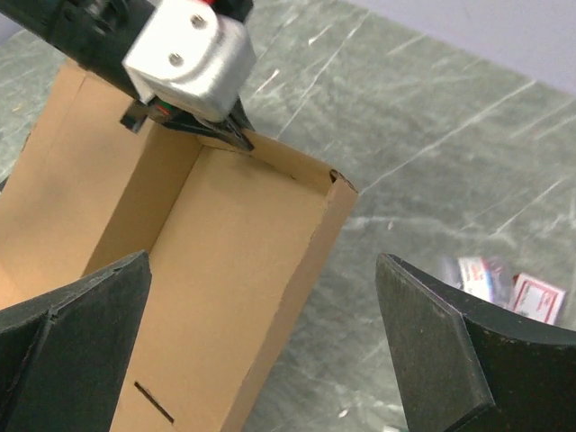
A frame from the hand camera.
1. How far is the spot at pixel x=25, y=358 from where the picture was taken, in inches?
2.9 inches.
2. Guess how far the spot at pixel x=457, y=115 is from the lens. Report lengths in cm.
46.2 centimetres.
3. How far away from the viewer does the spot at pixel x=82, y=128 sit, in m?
0.398 metres.
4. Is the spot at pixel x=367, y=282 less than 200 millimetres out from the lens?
No.
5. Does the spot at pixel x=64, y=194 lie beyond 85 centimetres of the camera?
No.
